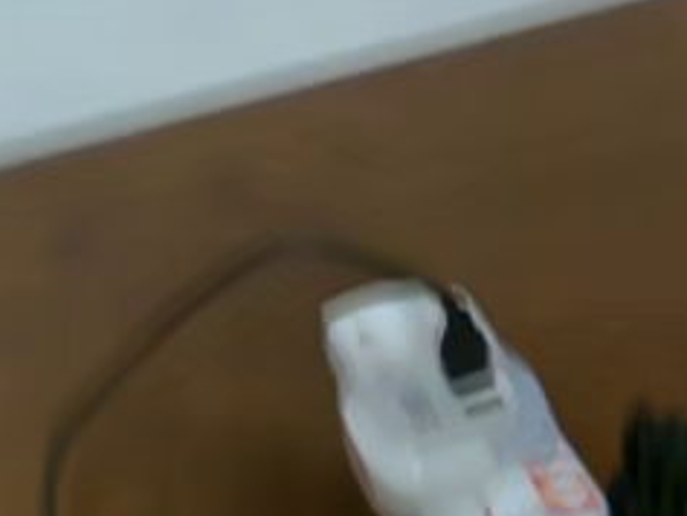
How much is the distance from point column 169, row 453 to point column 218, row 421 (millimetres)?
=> 26
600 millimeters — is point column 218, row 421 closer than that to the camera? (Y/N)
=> Y.
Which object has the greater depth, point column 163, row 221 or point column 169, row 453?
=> point column 163, row 221
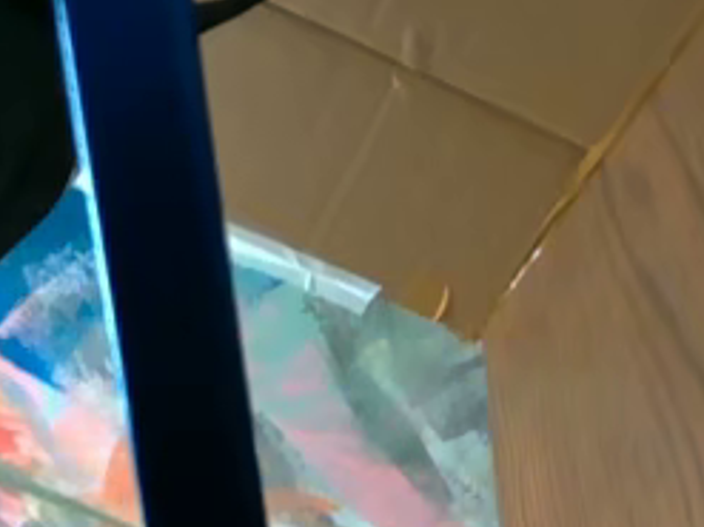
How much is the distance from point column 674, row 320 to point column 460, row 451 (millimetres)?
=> 453
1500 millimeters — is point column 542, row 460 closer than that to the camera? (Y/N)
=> Y.
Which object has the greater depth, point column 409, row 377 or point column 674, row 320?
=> point column 409, row 377
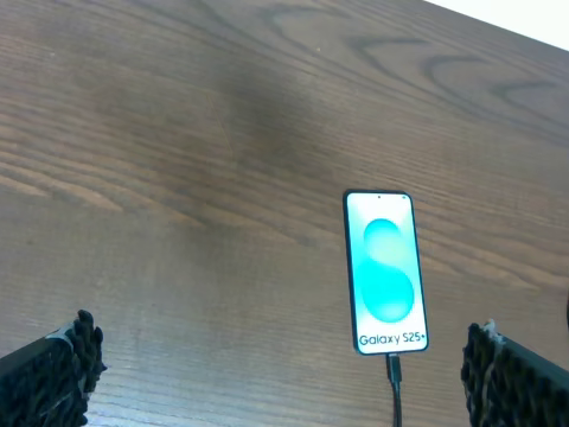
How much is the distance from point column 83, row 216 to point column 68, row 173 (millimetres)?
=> 41
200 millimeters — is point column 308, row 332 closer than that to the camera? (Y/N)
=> N.
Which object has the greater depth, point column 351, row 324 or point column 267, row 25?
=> point column 267, row 25
